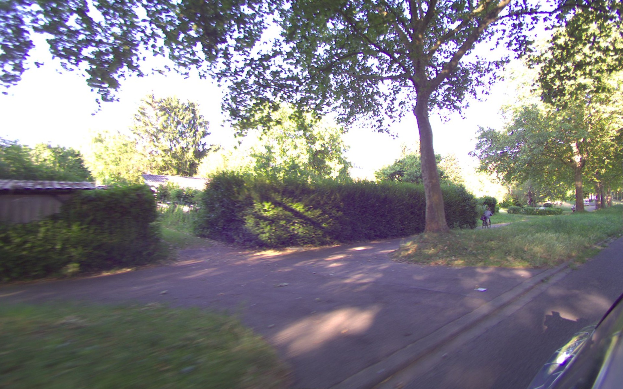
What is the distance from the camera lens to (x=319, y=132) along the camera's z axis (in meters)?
50.3

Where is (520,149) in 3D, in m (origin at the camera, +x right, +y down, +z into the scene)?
(19.95, -3.68, 30.14)

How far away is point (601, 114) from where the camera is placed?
29613 mm

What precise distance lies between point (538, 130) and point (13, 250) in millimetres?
32853

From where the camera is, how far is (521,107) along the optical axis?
29453 millimetres

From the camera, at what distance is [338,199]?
1410 centimetres

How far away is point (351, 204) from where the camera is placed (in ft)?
47.4

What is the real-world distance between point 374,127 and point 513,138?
21105 mm

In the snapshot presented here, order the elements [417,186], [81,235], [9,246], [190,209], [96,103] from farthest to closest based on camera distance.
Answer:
1. [417,186]
2. [190,209]
3. [96,103]
4. [81,235]
5. [9,246]

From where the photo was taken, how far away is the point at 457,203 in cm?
2151

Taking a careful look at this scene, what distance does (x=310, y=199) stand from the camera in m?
12.9

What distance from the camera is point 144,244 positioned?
32.2 feet

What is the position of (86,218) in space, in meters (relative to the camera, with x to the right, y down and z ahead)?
(-5.93, 0.71, 8.65)

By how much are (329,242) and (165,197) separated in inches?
547

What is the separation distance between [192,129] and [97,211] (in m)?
54.1

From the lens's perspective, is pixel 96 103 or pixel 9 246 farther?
pixel 96 103

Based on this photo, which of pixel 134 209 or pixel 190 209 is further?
pixel 190 209

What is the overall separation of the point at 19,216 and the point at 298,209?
8.27 m

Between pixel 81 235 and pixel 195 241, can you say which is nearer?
pixel 81 235

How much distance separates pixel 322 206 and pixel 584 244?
8.34m

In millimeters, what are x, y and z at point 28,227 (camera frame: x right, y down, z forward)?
(-6861, 865, 7929)

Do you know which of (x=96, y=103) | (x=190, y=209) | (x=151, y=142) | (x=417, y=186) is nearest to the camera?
(x=96, y=103)

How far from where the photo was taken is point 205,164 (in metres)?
56.0
